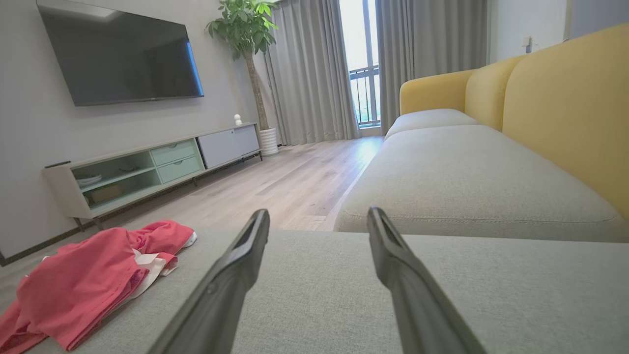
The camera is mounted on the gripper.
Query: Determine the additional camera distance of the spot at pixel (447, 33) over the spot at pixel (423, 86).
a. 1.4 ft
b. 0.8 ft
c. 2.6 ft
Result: a
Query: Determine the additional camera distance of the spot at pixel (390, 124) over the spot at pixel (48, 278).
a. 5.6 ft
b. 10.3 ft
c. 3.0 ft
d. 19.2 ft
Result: b
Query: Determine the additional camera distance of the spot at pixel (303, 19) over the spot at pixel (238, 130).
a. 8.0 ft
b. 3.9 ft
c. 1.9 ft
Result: c
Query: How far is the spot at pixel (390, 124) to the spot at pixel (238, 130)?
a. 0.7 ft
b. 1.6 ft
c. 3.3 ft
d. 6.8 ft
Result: d
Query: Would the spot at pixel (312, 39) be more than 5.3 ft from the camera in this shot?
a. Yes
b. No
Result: a
